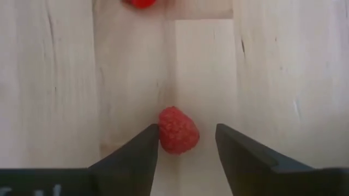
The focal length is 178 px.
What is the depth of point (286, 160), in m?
0.063
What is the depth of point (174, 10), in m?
0.117
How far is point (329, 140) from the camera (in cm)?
12.5
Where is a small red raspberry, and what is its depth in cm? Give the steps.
Location: (178, 130)
Endpoints: (165, 108), (186, 150)
Span in pixels = sqrt((186 - 165)**2 + (150 - 108)**2) = 47 px
Real span ~ 2.8 cm
Depth = focal length * real span / span in pixels = 178 * 2.8 / 47 = 10.6 cm
